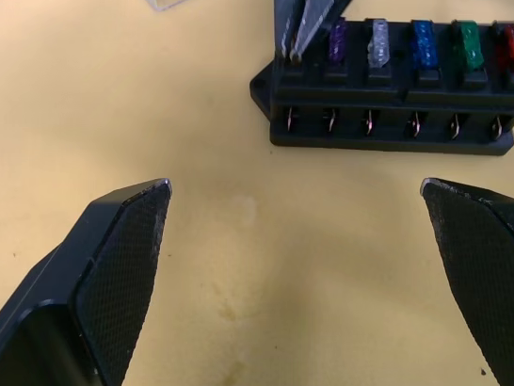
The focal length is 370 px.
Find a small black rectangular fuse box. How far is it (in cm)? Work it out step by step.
Location: (452, 91)
Opposite edges: (390, 150), (394, 22)
Apparent size = √((394 − 390)² + (150 − 22)²) = 128 px
True size ≈ 5.0 cm
Distance = focal length × true size ÷ apparent size = 370 × 5.0 ÷ 128 = 14.5 cm
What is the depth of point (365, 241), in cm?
13.6
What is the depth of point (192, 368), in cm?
11.8
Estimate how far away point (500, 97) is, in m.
0.131
